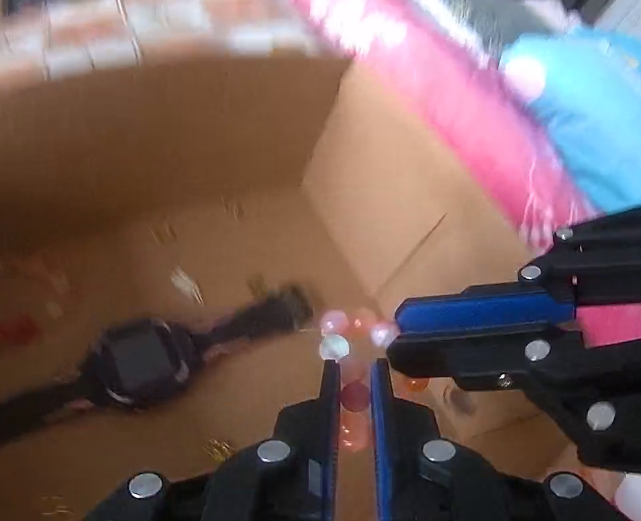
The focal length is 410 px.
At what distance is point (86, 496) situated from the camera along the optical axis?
14.3cm

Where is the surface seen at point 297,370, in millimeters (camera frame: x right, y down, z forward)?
(-13, 59, 216)

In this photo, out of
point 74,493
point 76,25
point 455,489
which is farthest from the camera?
point 76,25

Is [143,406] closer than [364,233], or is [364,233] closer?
[143,406]

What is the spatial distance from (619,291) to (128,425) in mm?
209

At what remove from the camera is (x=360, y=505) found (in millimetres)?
182

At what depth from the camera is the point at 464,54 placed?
1.612ft

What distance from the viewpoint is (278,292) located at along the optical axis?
0.229 meters

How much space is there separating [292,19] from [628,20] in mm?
2486

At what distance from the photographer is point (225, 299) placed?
0.224m

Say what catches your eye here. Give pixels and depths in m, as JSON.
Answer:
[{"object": "black watch", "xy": [131, 364], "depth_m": 0.171}, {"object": "open cardboard box", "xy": [98, 179], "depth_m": 0.193}]

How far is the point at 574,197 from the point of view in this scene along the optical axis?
377mm

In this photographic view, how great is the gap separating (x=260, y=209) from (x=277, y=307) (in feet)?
0.249

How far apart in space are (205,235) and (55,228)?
0.303 ft

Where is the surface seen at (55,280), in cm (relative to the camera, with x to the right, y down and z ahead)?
(-14.6, 1.0, 19.2)

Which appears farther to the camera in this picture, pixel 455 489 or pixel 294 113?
pixel 294 113

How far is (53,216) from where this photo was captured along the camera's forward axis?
0.627ft

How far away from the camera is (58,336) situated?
178mm
